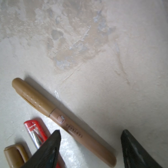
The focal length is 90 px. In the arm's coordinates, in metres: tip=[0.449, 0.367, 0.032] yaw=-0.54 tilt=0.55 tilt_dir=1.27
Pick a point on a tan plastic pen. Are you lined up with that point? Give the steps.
Tan plastic pen: at (68, 123)
Where the gripper would land: (90, 134)
Error right in the picture: about -0.023 m
Error up in the picture: about 0.011 m
Picture right, in the arm's axes = (cos(yaw), sin(yaw)) = (cos(-0.54), sin(-0.54)) = (0.858, -0.514)
Picture up, in the arm's axes = (-sin(yaw), cos(yaw)) = (0.514, 0.858)
Move = error right * picture right + error up * picture up = -0.023 * (0.858, -0.514) + 0.011 * (0.514, 0.858) = (-0.014, 0.021) m
New position = tip + move = (0.449, 0.367) + (-0.014, 0.021) = (0.435, 0.388) m
Distance to move = sqrt((-0.014)^2 + 0.021^2) = 0.025 m
Lined up (within 0.02 m)? 0.025 >= 0.02, so no
